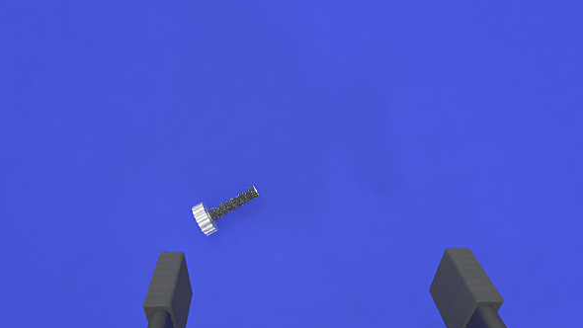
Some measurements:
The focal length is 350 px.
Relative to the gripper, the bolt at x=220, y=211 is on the left.
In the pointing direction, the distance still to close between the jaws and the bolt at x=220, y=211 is 0.04 meters.
